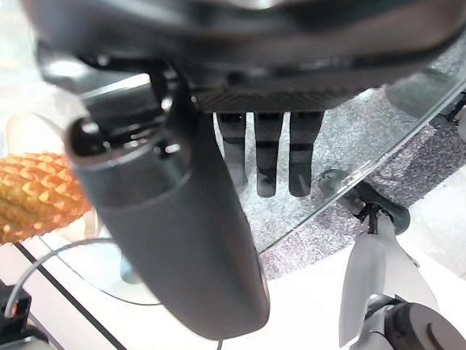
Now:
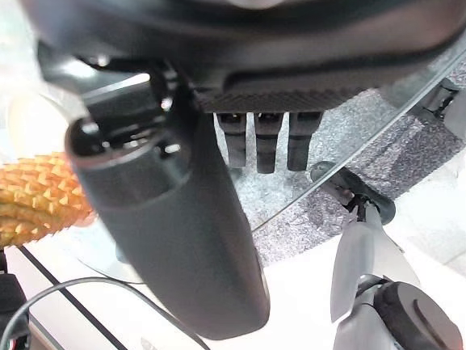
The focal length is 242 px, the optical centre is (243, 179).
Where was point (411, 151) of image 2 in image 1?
[424, 156]
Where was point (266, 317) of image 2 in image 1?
on the gripper
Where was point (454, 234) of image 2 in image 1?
out of view
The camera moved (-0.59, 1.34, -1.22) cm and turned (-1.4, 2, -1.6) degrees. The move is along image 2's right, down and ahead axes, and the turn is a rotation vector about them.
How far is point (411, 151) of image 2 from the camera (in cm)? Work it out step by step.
Match in image 1: (424, 156)
Lens distortion: small
Without the rotation = (424, 156) rotated by (1.4, -2, 1.6) degrees = (412, 156)
Parallax in y = 156 - 151 = 5 px, too small to triangulate
Depth: about 61.9 cm
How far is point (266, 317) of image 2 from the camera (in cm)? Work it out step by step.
Match in image 1: it moves with the camera, so can't triangulate
Depth: about 10.6 cm
